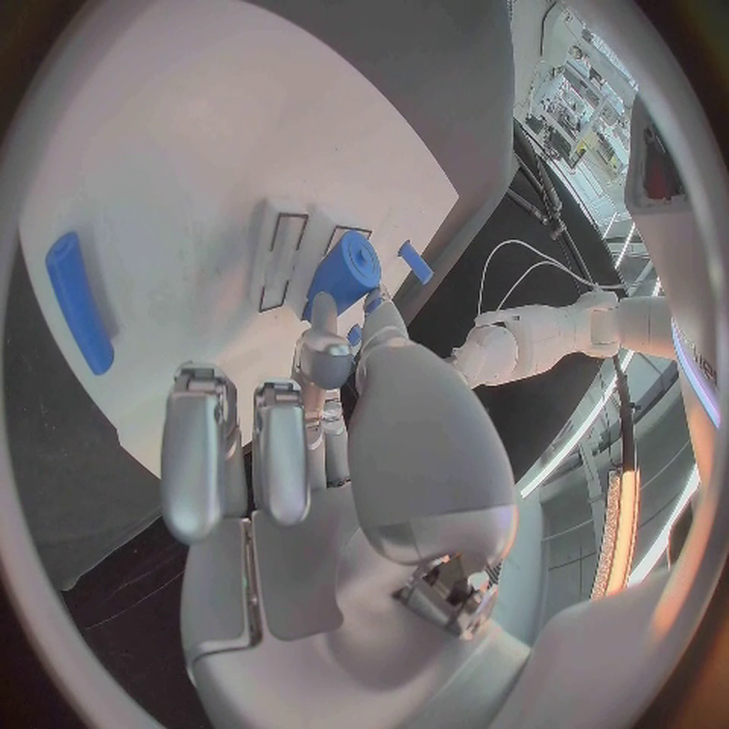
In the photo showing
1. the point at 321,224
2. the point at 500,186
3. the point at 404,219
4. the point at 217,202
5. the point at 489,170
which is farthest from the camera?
the point at 500,186

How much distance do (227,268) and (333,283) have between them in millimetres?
61

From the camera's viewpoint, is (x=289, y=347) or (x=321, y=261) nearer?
(x=321, y=261)

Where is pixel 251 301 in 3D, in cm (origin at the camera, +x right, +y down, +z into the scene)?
(-6.9, -3.2, 12.1)

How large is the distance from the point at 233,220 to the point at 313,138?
51 mm

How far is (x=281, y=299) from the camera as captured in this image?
0.128 meters

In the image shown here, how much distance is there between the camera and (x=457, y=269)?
2.105 ft

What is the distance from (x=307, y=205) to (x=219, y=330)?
3.33 inches

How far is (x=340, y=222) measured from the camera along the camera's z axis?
11.2cm

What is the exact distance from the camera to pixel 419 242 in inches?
10.08

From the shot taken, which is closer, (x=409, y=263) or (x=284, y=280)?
(x=284, y=280)

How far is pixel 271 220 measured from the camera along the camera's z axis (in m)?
0.086

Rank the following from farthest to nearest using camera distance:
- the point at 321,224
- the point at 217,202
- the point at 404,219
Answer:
the point at 404,219 > the point at 321,224 > the point at 217,202

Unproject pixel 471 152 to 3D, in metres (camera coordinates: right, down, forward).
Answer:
(0.139, -0.206, 0.175)

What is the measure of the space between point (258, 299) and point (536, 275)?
803 mm

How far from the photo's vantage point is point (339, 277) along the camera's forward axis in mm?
115

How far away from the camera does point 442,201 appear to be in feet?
0.716

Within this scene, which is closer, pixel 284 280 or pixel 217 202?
pixel 217 202

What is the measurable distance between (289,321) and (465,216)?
14.74 inches

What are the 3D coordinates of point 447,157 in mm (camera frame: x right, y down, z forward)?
(92, -169, 156)

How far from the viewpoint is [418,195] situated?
0.173 meters

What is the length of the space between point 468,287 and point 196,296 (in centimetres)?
75.3

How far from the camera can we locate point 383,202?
14.8 centimetres
